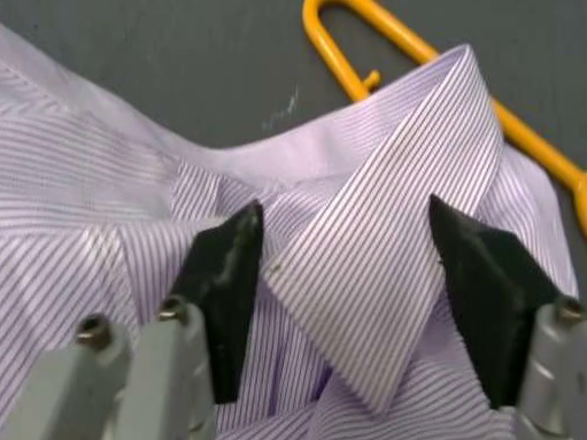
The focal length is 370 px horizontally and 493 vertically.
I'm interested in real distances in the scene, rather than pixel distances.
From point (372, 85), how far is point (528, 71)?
0.135m

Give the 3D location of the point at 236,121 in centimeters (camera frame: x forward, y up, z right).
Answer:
(22.9, 4.5, -3.4)

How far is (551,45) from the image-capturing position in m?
0.298

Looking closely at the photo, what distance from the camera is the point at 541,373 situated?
0.269ft

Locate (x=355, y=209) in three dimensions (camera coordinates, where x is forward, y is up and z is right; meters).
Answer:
(0.141, 0.003, 0.024)

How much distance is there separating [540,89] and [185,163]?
0.865 feet

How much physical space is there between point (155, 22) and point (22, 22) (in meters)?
0.081

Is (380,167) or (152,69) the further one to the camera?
(152,69)

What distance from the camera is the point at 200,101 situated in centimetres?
23.2

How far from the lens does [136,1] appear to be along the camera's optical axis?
0.261 meters

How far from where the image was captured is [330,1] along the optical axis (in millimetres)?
271

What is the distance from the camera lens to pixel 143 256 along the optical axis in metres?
0.121

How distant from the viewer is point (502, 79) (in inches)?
10.78

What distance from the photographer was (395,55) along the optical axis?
0.265 m

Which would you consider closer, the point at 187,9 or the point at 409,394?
the point at 409,394

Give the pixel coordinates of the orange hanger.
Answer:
[546,149]

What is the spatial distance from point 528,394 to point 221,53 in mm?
224

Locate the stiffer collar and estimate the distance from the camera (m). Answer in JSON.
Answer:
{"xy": [391, 265], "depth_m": 0.140}

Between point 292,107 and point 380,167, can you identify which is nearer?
point 380,167
